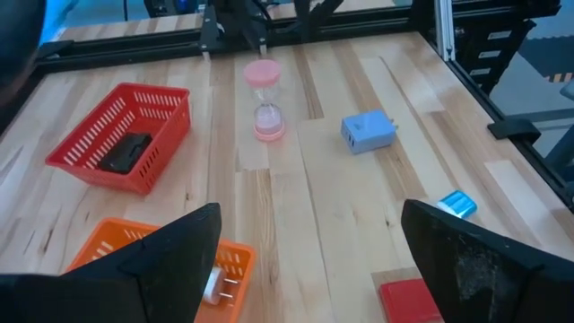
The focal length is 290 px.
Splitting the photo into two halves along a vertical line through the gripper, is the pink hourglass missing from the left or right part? right
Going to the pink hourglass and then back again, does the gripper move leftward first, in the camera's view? yes
